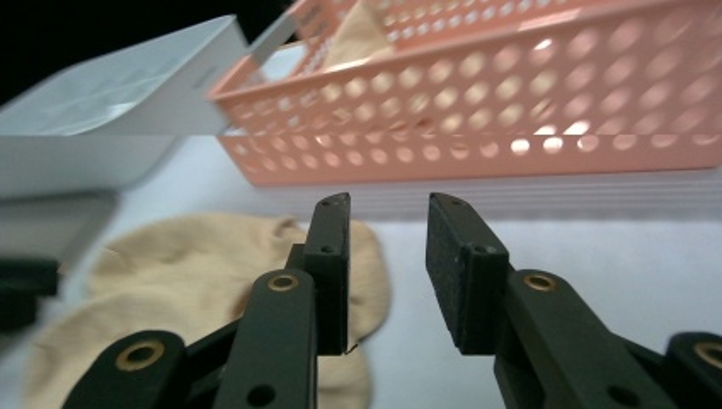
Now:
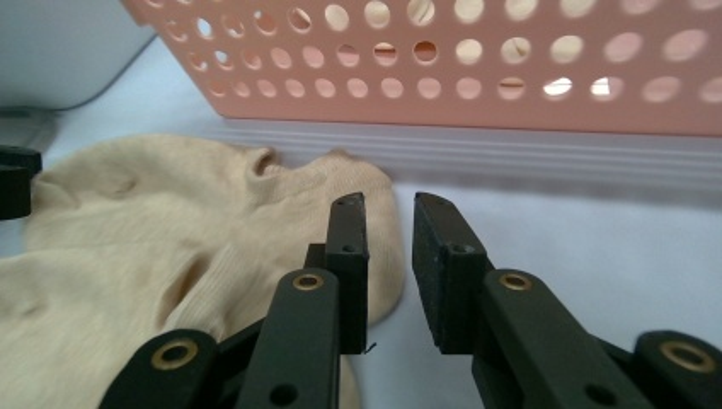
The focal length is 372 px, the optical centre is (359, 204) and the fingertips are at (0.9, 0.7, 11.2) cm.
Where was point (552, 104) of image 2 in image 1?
[543, 155]
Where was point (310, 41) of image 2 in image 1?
[333, 127]
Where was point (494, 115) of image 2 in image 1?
[496, 166]
